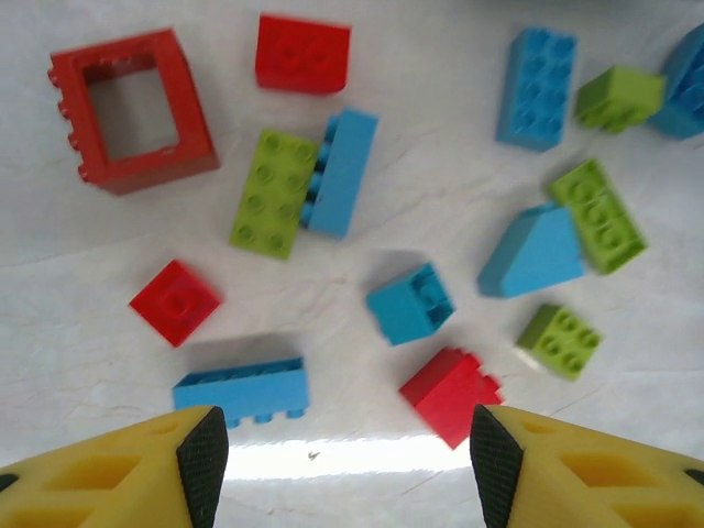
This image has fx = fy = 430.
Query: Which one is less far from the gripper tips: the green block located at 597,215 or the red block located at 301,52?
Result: the red block
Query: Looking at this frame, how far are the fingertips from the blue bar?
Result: roughly 146 mm
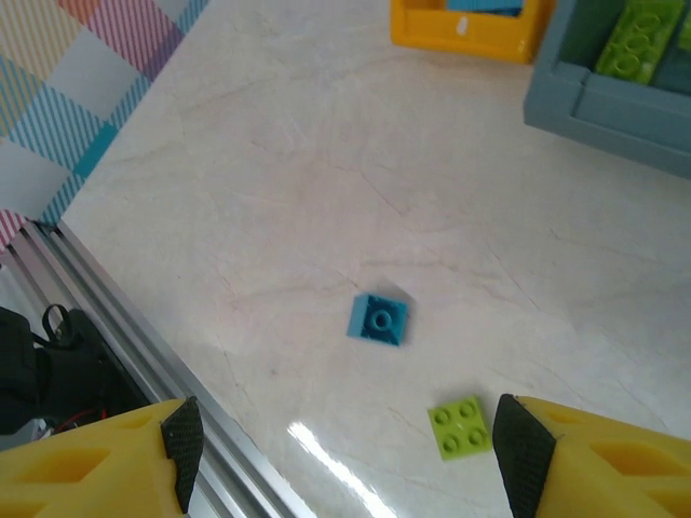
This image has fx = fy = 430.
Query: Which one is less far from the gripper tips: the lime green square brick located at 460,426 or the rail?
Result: the lime green square brick
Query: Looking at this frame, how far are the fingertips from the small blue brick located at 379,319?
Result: roughly 215 mm
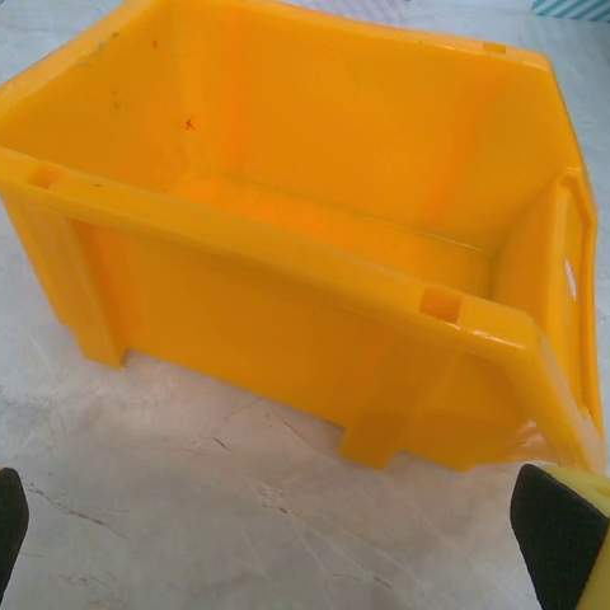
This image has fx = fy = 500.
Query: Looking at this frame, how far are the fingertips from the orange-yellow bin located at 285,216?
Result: roughly 145 mm
